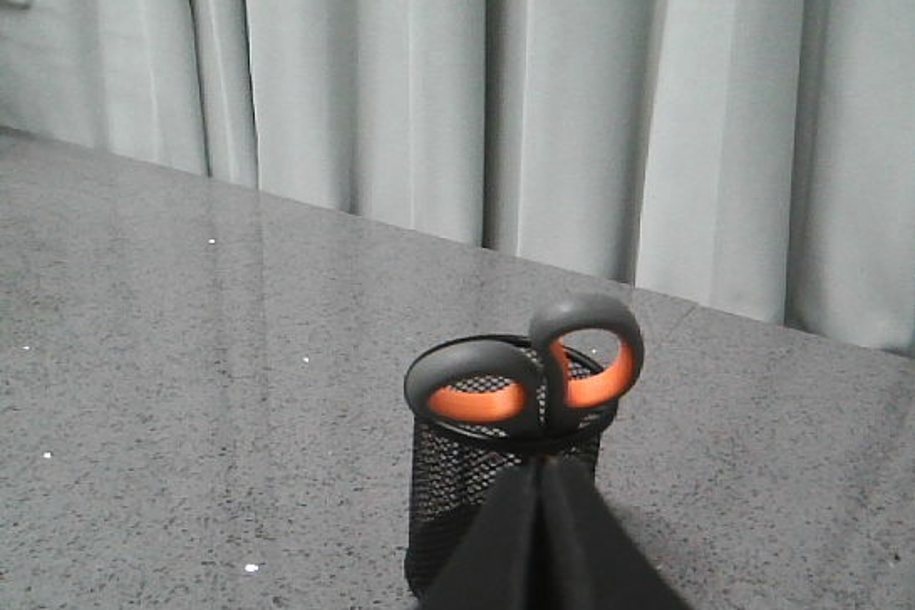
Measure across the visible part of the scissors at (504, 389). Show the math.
True size ≈ 7.3 cm
Endpoints: (428, 419), (641, 337)
Apparent size = sqrt((641 - 428)^2 + (419 - 337)^2) = 228 px
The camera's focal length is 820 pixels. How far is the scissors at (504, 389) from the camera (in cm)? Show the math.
Distance = focal length * true size / apparent size = 820 * 7.3 / 228 = 26.3 cm
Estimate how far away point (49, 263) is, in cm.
65.0
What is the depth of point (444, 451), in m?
0.280
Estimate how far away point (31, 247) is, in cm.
67.9
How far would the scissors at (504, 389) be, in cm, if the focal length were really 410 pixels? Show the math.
Distance = focal length * true size / apparent size = 410 * 7.3 / 228 = 13.1 cm
